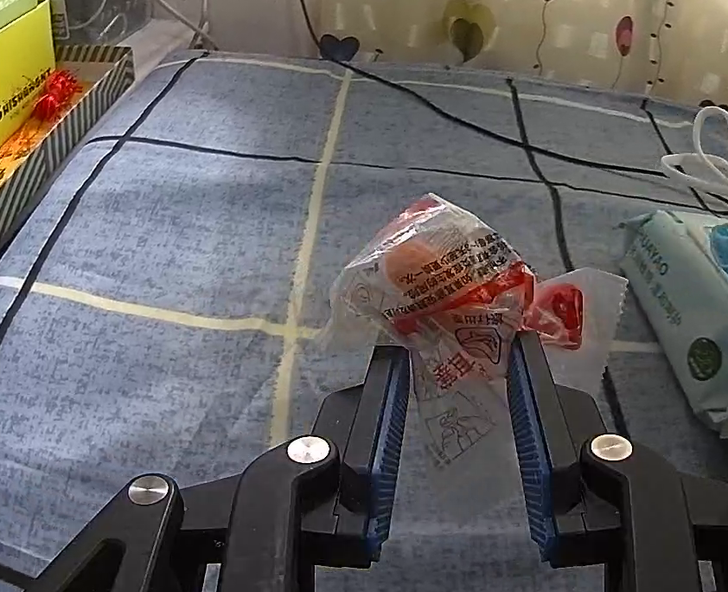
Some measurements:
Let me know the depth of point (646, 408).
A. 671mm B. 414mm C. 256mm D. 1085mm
C

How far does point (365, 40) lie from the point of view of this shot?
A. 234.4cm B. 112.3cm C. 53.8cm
C

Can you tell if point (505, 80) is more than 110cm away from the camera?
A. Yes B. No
B

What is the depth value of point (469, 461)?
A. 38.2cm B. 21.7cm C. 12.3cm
C

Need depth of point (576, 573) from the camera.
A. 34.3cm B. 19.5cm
B

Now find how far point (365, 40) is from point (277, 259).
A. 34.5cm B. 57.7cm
A

